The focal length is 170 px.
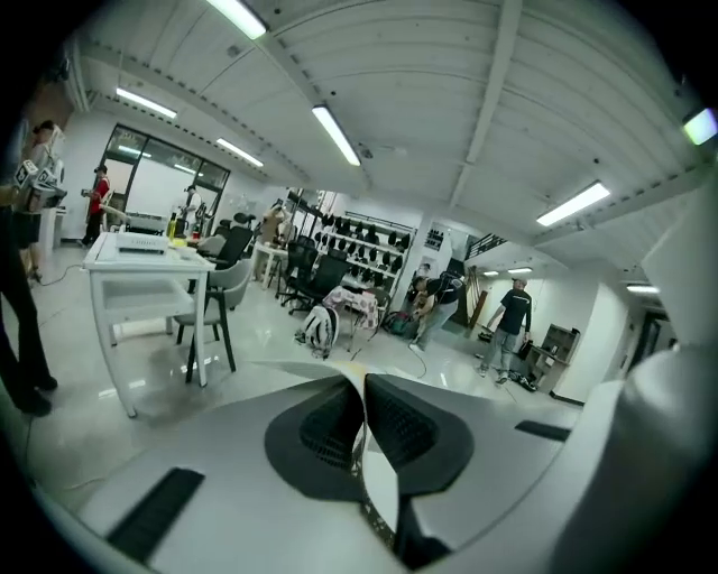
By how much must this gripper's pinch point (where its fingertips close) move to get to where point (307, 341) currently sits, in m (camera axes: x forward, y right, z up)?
(1.628, -0.602, -0.499)

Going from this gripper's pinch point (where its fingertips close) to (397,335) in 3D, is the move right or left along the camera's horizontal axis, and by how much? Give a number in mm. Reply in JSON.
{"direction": "right", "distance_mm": 641}

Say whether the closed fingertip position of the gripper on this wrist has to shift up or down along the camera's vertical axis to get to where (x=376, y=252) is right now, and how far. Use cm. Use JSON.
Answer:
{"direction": "up", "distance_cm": 80.2}

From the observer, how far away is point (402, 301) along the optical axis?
374.5cm

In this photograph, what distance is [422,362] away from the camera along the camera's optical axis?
7.700 feet

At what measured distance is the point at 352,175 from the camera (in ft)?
11.931

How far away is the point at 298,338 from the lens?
184.2 cm

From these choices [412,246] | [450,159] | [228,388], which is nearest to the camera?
[228,388]

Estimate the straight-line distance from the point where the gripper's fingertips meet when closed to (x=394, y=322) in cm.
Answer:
317.1

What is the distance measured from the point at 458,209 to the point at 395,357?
3.353m

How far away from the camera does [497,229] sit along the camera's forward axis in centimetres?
305.8

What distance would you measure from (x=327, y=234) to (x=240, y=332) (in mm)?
2733

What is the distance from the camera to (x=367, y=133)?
82.96 inches

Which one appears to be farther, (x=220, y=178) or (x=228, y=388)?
(x=220, y=178)

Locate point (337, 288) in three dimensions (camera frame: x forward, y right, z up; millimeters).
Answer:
(2011, -313, 16)

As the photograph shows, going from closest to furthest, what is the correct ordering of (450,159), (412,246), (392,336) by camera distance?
(450,159) < (392,336) < (412,246)

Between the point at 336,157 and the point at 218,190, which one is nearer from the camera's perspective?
the point at 336,157

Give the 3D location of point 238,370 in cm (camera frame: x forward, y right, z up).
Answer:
(106.4, -95.9, -61.9)

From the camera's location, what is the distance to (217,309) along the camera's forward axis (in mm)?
922

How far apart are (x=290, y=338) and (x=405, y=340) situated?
6.743 ft

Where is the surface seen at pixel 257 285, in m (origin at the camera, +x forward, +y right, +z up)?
(3.142, -2.154, 0.097)

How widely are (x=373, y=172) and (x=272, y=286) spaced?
3.295m

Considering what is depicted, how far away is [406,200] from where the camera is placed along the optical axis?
3669mm

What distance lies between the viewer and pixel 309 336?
173.4 cm

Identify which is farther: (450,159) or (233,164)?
(233,164)

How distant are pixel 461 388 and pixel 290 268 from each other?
309.3cm

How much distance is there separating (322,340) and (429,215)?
3433 mm
